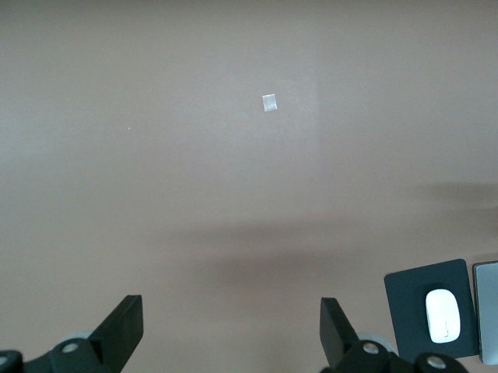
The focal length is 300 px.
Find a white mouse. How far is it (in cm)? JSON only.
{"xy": [442, 316], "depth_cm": 58.2}
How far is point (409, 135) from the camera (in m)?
0.569
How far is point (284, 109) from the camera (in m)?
0.574
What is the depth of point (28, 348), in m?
0.650
